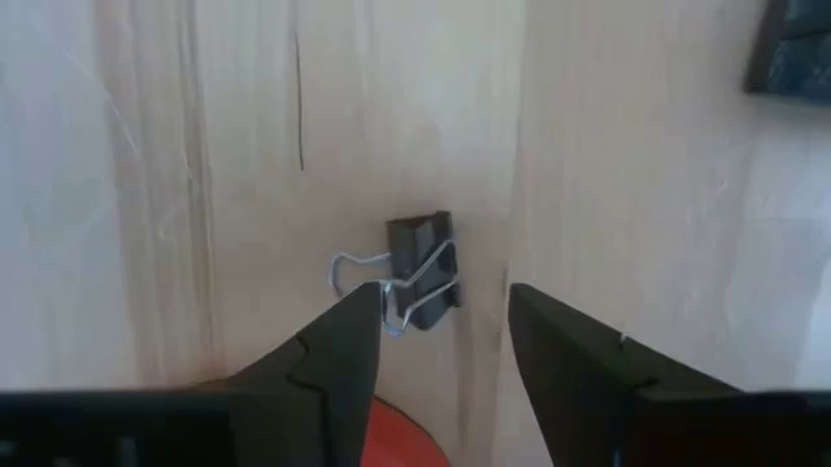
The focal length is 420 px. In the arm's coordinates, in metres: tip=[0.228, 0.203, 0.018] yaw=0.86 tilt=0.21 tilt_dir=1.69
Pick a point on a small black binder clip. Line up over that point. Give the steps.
Small black binder clip: at (425, 271)
Going straight down, the gripper lands at: (437, 273)
Offset right in the picture ≈ -0.004 m
Offset up in the picture ≈ 0.002 m
Picture right, in the arm's axes = (cos(yaw), sin(yaw)) = (cos(0.86), sin(0.86)) = (0.652, 0.758)
Picture up, in the arm's axes = (-sin(yaw), cos(yaw)) = (-0.758, 0.652)
Move = offset right × picture right + offset up × picture up = -0.004 × (0.652, 0.758) + 0.002 × (-0.758, 0.652) = (-0.004, -0.002) m
Goal = tip + move = (0.228, 0.203) + (-0.004, -0.002) = (0.224, 0.201) m
Distance to move = √((-0.004)² + (-0.002)²) = 0.004 m
Lined up to begin with (within 0.02 m)? 0.004 < 0.02, so yes
